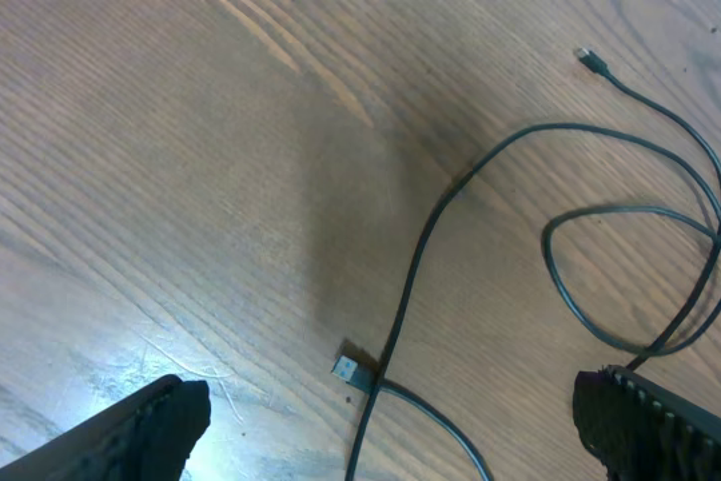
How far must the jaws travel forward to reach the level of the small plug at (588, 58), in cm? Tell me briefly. That'd be 31.6 centimeters.
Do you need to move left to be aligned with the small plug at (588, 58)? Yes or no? no
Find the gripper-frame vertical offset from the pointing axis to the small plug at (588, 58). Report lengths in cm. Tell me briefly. Shift 5.1 centimeters up to line up.
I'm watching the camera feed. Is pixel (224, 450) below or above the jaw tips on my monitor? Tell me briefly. In the shot, pixel (224, 450) is below the jaw tips.
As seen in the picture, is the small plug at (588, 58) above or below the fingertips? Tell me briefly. The small plug at (588, 58) appears above the fingertips in the picture.
